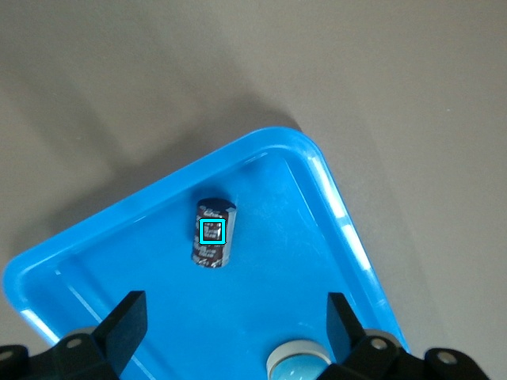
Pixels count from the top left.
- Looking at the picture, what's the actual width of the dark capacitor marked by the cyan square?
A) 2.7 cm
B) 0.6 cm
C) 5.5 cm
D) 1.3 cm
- A)
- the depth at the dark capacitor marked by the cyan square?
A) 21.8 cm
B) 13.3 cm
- A)
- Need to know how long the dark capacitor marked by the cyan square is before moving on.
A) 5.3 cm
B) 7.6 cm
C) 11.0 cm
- A)
